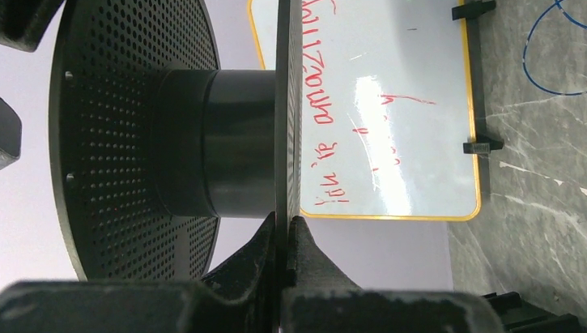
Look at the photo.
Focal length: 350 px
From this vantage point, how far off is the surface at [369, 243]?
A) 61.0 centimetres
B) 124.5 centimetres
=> A)
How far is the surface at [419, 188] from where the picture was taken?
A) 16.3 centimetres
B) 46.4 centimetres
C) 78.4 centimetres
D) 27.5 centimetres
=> B)
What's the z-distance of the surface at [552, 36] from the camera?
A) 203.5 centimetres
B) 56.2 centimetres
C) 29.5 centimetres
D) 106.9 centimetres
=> C)
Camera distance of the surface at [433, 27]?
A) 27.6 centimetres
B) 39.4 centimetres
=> B)
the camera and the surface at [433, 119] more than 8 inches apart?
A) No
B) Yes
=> B)
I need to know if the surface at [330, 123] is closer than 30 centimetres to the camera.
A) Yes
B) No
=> B)
